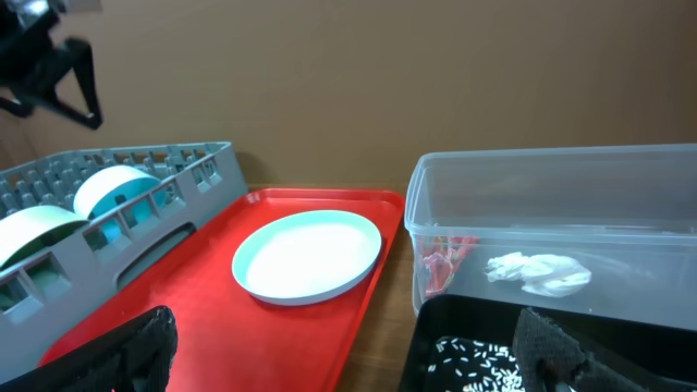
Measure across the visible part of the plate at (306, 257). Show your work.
Physical size ≈ 18.4 cm
Endpoints: (234, 274), (381, 241)
Size in the image = √((381 − 234)² + (274 − 241)²) = 151 px
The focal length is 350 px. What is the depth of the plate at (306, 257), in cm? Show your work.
Distance = focal length × physical size / size in the image = 350 × 18.4 / 151 = 42.6 cm
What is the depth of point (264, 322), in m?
0.361
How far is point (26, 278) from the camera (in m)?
0.338
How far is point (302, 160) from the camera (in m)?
0.655
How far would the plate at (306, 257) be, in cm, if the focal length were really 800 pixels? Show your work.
Distance = focal length × physical size / size in the image = 800 × 18.4 / 151 = 97.5 cm
